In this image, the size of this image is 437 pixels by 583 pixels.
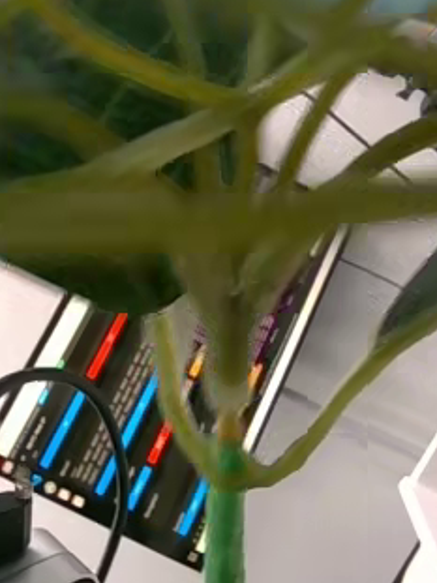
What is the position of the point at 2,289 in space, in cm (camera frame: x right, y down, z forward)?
(-65.6, -0.5, 223.5)

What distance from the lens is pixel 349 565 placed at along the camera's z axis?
8.131 feet

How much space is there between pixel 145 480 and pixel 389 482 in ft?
3.039

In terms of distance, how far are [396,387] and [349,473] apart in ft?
1.074

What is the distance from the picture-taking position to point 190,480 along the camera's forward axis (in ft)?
6.132

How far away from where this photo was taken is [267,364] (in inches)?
77.91

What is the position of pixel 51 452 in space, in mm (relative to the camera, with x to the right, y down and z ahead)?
(-426, 413, 1867)

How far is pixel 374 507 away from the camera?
2420 millimetres

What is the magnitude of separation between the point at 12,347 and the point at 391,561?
56.98 inches

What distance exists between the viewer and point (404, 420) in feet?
7.680

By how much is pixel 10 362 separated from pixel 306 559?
1182mm

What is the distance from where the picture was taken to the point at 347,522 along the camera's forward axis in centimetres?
243.2

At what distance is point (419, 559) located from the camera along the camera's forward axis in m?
0.947

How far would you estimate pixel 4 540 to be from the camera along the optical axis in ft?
0.530

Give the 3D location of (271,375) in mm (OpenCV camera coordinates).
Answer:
(140, 227, 1973)

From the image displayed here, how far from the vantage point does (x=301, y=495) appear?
94.40 inches
